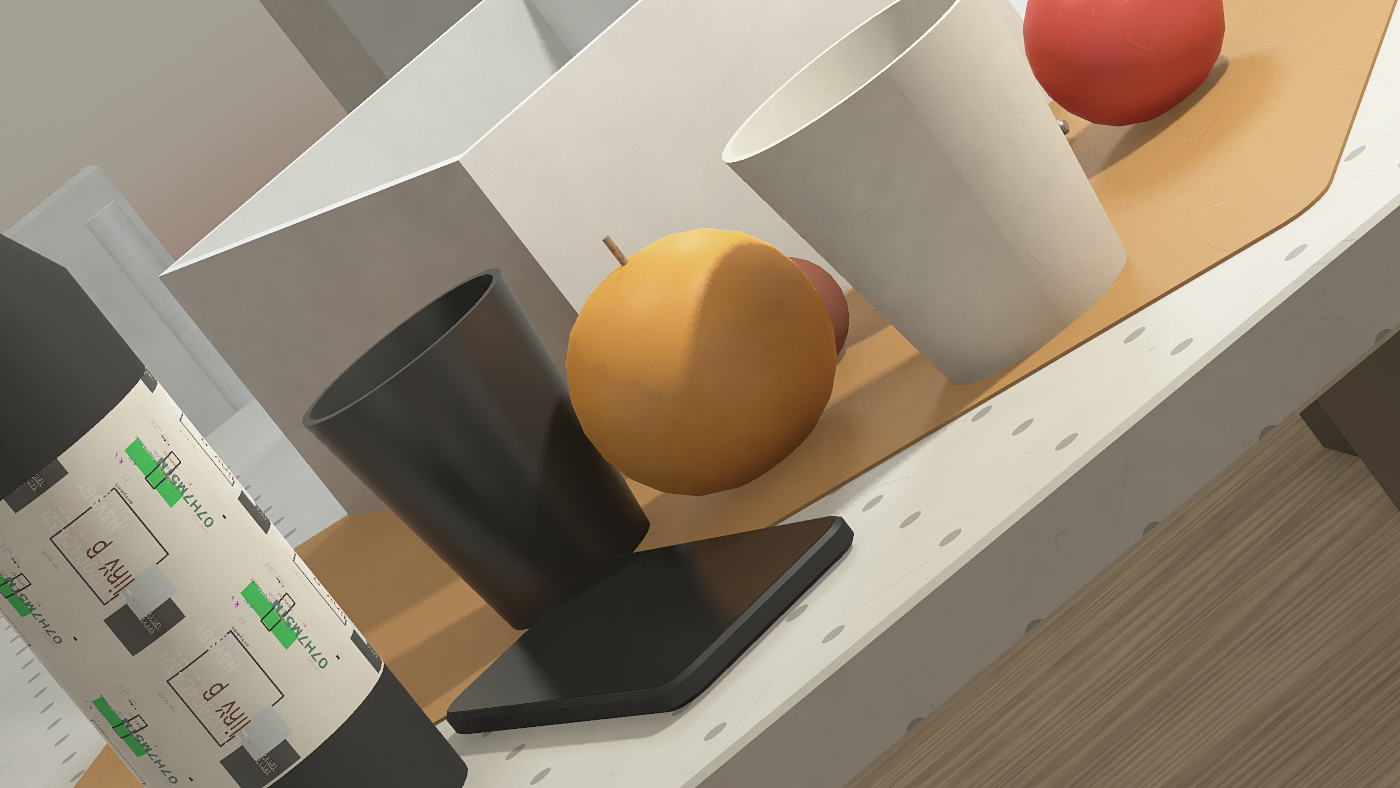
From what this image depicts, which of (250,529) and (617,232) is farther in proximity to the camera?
(617,232)

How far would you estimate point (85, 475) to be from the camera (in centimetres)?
120.6

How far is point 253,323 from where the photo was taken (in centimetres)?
163.5

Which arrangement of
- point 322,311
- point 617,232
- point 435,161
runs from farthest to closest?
1. point 435,161
2. point 322,311
3. point 617,232

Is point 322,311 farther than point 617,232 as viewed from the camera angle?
Yes

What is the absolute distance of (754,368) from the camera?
50.74 inches

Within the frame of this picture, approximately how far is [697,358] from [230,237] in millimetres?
440

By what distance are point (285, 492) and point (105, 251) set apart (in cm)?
126.9

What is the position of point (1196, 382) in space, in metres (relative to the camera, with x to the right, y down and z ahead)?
(0.129, -0.003, 1.135)

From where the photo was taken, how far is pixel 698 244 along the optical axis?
130.7 centimetres

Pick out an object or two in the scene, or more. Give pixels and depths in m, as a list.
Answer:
- phone (650, 628): 1.228 m

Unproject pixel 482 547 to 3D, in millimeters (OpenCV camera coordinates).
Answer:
(-67, 47, 1342)

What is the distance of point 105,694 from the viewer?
122.5cm

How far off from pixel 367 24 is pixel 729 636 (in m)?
3.17

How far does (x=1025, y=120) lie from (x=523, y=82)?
21.15 inches

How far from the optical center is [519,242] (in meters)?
1.42

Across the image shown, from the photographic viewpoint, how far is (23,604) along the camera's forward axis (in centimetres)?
122.0

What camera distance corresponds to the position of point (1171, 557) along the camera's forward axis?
3672 millimetres
